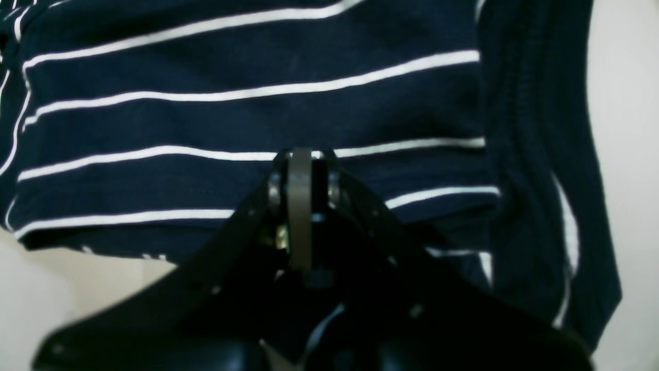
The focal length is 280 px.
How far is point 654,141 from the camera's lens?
0.099 metres

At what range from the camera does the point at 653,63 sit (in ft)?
0.321

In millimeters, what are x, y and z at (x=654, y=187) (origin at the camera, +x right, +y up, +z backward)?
(116, -1, -99)

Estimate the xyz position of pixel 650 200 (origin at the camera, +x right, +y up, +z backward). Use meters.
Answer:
(0.115, -0.005, -0.099)

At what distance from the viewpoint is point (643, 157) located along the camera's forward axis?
99mm

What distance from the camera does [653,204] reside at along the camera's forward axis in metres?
0.099

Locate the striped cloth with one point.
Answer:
[206, 118]

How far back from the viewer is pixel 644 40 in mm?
98

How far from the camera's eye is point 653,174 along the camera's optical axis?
0.099 metres

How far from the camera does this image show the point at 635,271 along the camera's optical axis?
102 millimetres

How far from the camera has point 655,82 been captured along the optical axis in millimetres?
98
